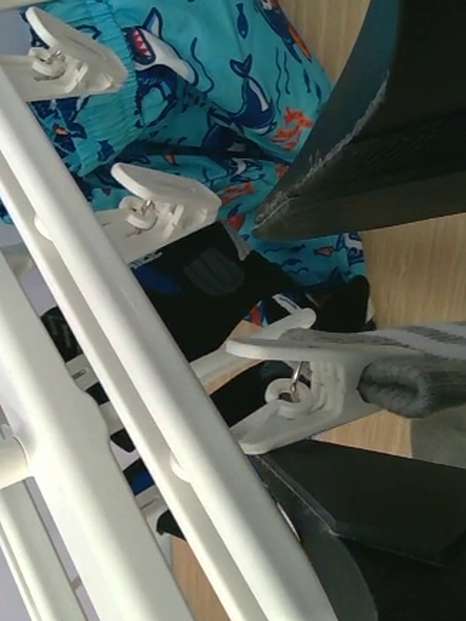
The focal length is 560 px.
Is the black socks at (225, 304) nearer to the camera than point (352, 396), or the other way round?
point (352, 396)
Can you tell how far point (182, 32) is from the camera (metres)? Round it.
0.27 meters
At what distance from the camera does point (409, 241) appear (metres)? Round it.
0.50 meters
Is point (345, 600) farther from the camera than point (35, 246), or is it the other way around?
point (35, 246)
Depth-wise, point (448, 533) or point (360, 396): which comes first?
point (448, 533)
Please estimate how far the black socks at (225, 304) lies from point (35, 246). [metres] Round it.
0.24 meters
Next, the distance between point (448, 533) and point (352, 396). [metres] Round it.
0.07 meters
